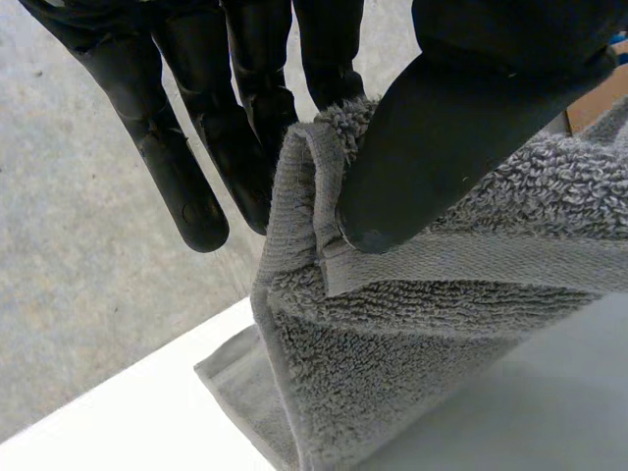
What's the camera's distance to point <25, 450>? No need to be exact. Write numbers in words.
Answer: Five hundred thirty-three millimetres
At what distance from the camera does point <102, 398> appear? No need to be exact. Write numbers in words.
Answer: Five hundred ninety millimetres
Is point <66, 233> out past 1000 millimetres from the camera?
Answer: No
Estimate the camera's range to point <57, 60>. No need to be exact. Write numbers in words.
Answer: Six hundred five millimetres
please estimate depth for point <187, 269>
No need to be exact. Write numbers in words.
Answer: Seven hundred fourteen millimetres
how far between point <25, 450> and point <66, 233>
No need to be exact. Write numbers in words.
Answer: Three hundred seventeen millimetres
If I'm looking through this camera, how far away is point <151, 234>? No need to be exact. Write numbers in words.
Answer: Six hundred eighty-two millimetres
